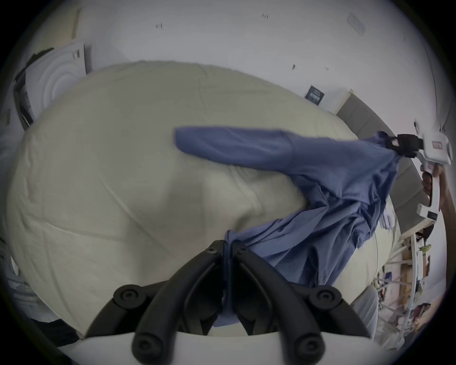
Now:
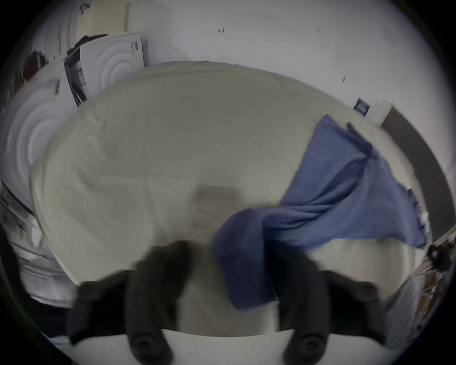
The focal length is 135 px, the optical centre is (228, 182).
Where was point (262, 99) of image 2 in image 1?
[127, 124]
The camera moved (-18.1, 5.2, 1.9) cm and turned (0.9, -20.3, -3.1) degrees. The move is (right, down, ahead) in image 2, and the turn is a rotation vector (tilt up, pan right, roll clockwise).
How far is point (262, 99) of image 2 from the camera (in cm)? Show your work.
Match in image 1: (127, 124)
Lens distortion: too large to triangulate
Depth: about 24.1 cm
